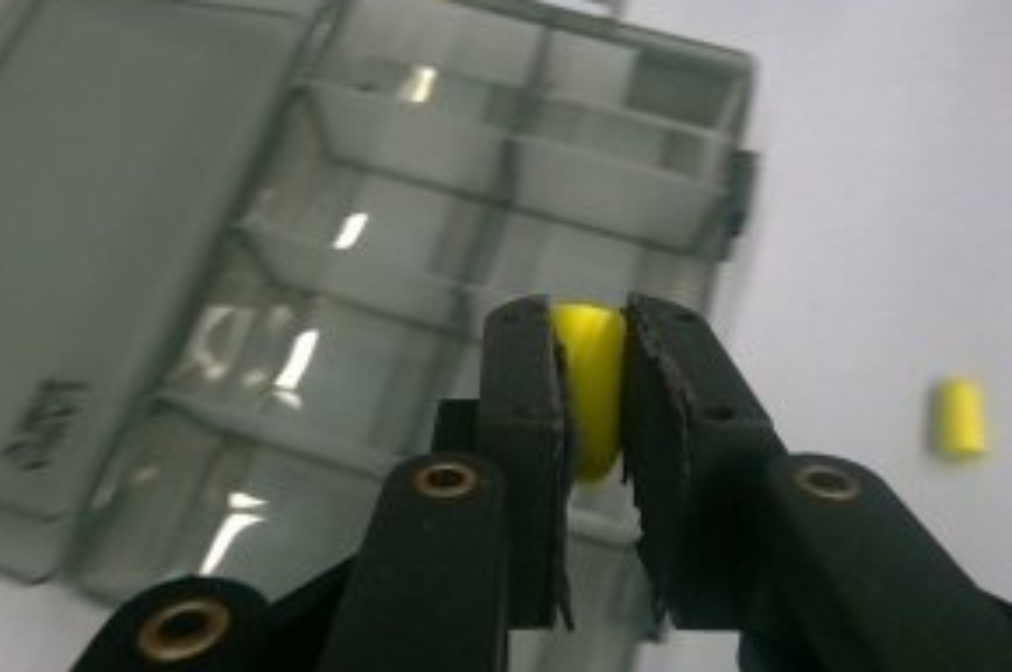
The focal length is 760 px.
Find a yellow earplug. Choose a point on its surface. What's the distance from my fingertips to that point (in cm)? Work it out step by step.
Where the fingertips would meet: at (586, 362), depth ≈ 11.4 cm
Yellow earplug: at (586, 323), depth ≈ 10.0 cm
Ahead = object depth - fingertip depth = 10.0 - 11.4 = -1.4 cm
Right of the fingertips ≈ -0.1 cm
Down from the fingertips ≈ -0.6 cm
Total distance = √(ahead² + right² + down²) = √((-1.4)² + (-0.1)² + (-0.6)²) = 1.5 cm
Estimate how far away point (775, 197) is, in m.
0.264
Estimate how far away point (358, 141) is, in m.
0.244
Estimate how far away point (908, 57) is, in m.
0.288
